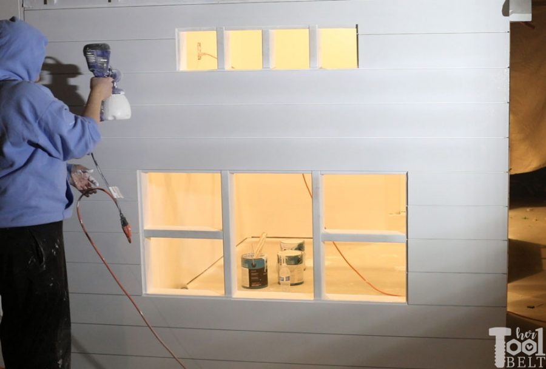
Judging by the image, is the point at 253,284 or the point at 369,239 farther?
the point at 253,284

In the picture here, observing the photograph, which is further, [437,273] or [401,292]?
[401,292]

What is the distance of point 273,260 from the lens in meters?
3.58

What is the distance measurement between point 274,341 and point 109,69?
1.23 meters

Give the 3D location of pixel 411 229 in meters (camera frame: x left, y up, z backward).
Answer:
(-0.52, -0.17, -2.46)

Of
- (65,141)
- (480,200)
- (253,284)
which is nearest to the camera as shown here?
(65,141)

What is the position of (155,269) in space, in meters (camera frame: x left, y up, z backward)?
(0.50, -0.36, -2.75)

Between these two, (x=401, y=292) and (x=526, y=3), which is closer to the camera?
(x=526, y=3)

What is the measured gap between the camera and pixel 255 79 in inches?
98.7

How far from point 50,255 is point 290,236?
214 centimetres

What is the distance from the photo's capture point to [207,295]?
2.65m

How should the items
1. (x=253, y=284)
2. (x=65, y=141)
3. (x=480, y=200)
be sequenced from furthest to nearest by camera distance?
(x=253, y=284) → (x=480, y=200) → (x=65, y=141)

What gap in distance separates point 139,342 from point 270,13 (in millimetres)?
1430

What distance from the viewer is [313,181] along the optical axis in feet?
8.24

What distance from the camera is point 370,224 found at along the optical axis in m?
4.05

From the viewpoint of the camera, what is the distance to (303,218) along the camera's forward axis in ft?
13.3

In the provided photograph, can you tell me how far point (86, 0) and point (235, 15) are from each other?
62 cm

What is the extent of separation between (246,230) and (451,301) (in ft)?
6.21

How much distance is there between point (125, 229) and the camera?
247cm

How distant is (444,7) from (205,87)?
95 centimetres

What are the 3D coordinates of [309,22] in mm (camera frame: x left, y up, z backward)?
(-139, 613, -2457)

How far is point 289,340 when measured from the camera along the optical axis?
257 cm

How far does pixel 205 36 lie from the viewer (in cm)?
318
